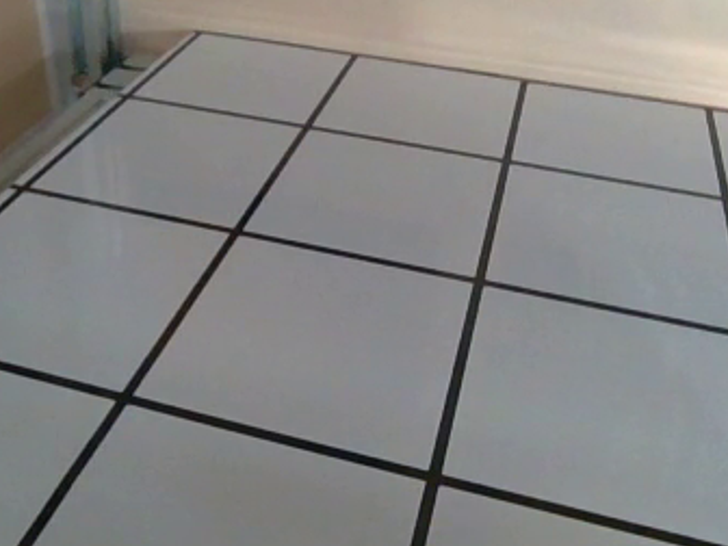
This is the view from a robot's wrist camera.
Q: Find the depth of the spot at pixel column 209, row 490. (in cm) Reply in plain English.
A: The z-distance from the camera to the spot at pixel column 209, row 490 is 25 centimetres.
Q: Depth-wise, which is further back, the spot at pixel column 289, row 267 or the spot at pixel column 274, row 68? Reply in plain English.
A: Comparing the spot at pixel column 289, row 267 with the spot at pixel column 274, row 68, the object at greater depth is the spot at pixel column 274, row 68.
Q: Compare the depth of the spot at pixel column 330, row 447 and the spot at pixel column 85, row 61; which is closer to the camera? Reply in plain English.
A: Checking the spot at pixel column 330, row 447 against the spot at pixel column 85, row 61, the one with less depth is the spot at pixel column 330, row 447.
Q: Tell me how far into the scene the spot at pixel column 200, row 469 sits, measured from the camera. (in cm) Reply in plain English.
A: Seen from the camera, the spot at pixel column 200, row 469 lies at a depth of 25 centimetres.
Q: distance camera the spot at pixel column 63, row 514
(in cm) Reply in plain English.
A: The scene depth at the spot at pixel column 63, row 514 is 23 centimetres.
